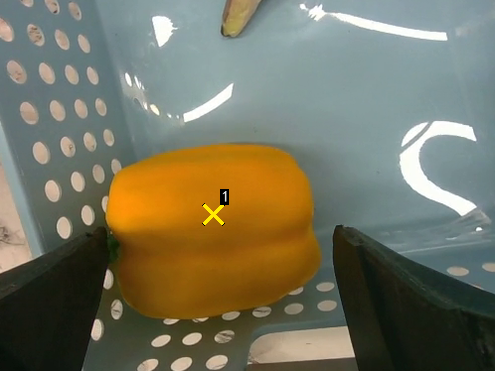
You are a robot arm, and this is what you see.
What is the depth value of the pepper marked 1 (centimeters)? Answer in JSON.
{"answer_cm": 13.9}
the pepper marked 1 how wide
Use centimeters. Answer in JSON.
{"answer_cm": 7.3}
